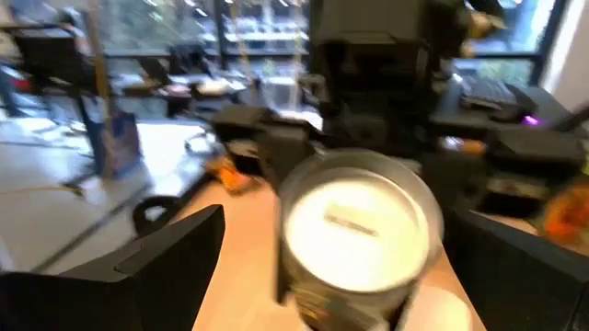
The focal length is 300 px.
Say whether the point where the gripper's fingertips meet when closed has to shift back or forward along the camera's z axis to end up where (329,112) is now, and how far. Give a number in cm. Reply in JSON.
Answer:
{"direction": "forward", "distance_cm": 5.6}

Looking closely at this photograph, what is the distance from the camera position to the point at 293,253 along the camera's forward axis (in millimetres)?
92

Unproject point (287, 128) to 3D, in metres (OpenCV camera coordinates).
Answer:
(-0.005, -0.022, 0.167)

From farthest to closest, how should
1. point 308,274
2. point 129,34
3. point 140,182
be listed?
1. point 129,34
2. point 140,182
3. point 308,274

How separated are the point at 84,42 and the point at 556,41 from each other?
376.6 cm

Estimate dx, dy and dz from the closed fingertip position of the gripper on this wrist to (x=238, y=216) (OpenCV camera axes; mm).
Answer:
(-111, 64, 406)

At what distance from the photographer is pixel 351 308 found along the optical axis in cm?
9.5

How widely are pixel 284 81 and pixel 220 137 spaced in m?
3.203

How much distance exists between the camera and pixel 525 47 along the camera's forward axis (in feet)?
9.236

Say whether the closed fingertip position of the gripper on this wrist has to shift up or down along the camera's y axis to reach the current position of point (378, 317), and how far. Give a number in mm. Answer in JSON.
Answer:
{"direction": "down", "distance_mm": 33}

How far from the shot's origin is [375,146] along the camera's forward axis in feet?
0.515

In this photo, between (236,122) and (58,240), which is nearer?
(236,122)

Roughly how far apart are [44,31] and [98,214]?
1.166 m

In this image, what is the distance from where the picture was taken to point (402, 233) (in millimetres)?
92

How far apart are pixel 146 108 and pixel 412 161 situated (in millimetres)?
3705

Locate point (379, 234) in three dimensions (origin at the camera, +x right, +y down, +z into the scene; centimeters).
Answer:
(2.6, 2.1, 9.3)

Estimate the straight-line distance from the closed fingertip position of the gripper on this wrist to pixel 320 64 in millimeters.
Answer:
76

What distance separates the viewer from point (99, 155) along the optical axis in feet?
7.875

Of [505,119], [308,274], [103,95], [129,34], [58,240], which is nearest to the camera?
[308,274]

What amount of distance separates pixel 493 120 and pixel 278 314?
767 mm

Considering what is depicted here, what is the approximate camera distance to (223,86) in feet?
6.118

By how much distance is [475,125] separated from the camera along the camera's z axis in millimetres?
784

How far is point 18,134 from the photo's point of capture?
3.288 meters

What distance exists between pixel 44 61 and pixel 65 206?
0.977 metres

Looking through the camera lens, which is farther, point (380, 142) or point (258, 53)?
point (258, 53)

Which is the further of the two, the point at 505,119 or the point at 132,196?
the point at 132,196

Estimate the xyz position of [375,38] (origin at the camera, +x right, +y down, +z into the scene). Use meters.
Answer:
(0.032, -0.053, 0.121)
